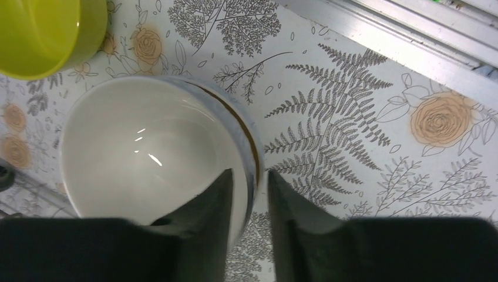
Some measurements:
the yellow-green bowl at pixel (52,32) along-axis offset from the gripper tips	0.132 metres
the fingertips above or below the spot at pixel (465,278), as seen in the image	above
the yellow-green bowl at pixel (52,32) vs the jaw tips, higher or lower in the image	higher
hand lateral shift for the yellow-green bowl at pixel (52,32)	0.173 metres to the left
